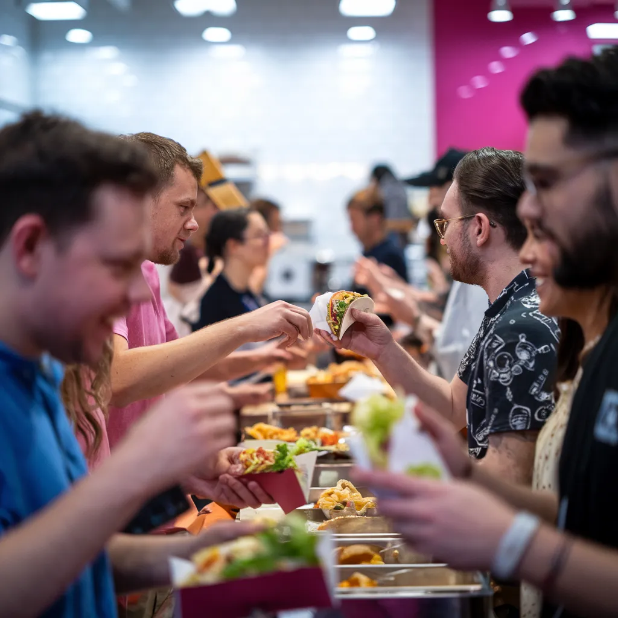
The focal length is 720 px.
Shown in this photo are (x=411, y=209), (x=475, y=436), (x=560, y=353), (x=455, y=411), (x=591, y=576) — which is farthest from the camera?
(x=411, y=209)

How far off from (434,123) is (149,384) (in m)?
8.20

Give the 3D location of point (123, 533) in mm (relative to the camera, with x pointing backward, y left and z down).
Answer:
(-1355, 350, 424)

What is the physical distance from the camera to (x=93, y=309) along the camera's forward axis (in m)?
1.10

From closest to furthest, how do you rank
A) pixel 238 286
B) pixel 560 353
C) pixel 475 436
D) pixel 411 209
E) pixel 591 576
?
pixel 591 576 < pixel 560 353 < pixel 475 436 < pixel 238 286 < pixel 411 209

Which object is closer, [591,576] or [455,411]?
[591,576]

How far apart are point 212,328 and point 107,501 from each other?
138cm

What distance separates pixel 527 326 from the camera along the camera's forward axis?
6.02ft

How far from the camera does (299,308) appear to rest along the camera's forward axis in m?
2.56

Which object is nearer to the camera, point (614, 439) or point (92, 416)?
point (614, 439)

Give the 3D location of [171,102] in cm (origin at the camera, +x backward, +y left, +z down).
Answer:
(-981, 188, -281)

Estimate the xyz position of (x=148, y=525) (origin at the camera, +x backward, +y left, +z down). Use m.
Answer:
(-1.29, 0.29, 0.39)

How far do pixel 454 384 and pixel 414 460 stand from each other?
4.79 ft

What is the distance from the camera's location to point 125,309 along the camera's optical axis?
3.80ft

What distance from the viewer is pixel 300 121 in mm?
9836

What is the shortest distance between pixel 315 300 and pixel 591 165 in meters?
1.66

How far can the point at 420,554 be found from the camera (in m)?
1.64

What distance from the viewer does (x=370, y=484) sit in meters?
1.05

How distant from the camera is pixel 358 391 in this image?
1.25 meters

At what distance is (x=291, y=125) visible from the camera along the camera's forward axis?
32.2 feet

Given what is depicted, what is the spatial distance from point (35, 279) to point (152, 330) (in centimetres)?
150

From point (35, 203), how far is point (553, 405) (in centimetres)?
124

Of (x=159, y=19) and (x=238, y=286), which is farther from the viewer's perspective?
(x=159, y=19)
